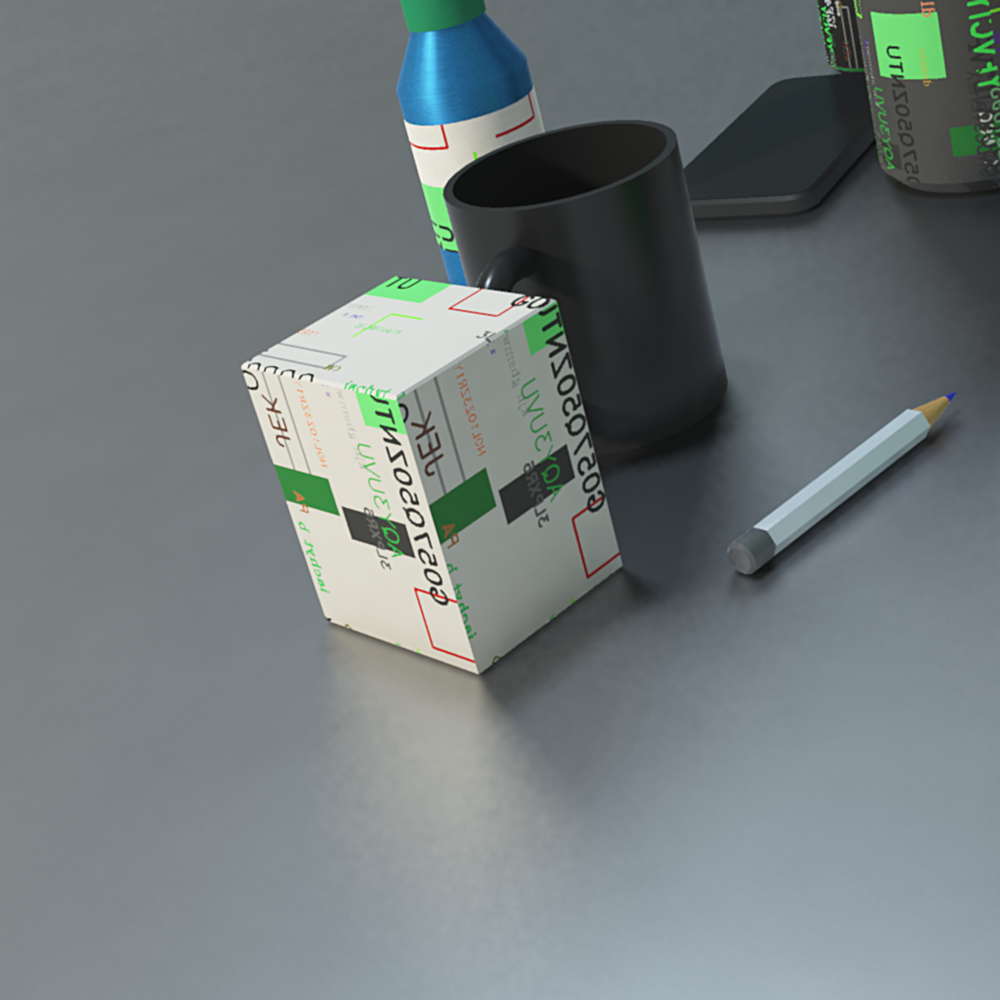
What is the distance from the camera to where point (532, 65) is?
3.307 ft

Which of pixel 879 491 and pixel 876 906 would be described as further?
pixel 879 491

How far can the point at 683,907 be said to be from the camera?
1.292ft

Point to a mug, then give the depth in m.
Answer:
(601, 268), 0.558 m

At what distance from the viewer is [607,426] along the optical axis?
580 millimetres

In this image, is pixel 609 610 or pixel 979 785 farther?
pixel 609 610

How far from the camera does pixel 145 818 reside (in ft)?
1.547

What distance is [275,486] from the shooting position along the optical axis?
2.046ft

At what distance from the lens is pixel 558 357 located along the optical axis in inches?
19.31

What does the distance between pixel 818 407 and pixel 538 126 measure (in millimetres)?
200

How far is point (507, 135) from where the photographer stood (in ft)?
2.326

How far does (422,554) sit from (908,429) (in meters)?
0.148

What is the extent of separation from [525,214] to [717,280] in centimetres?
15.2

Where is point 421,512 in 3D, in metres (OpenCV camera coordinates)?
(-0.019, 0.003, 0.472)

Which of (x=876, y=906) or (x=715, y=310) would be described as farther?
(x=715, y=310)

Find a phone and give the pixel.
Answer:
(783,149)

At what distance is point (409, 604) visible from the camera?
49.8 centimetres

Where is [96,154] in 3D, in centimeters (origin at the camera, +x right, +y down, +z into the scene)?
(-22.6, -19.3, 107.0)

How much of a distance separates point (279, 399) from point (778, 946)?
198 millimetres
